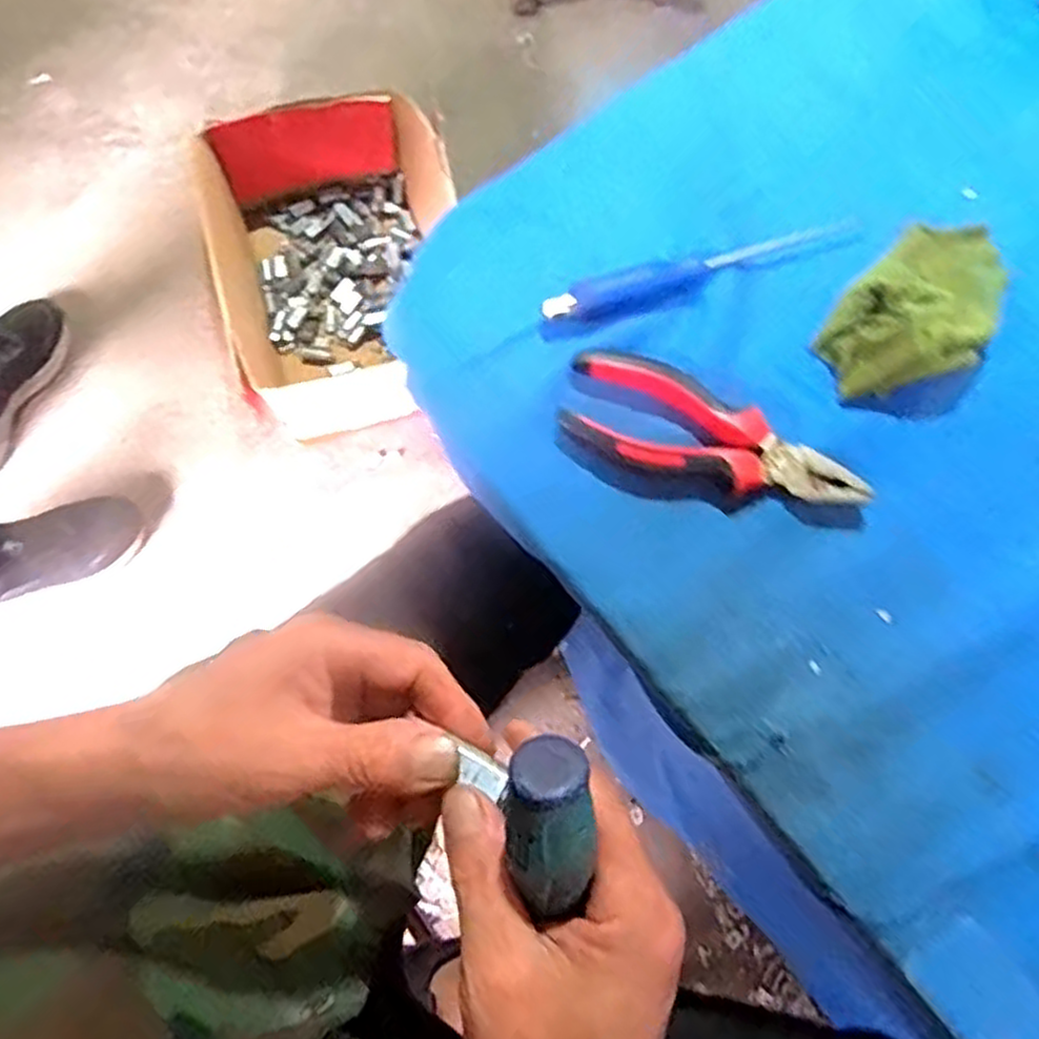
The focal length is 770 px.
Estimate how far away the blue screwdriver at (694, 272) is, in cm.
41.9
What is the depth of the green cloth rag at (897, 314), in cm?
42.1
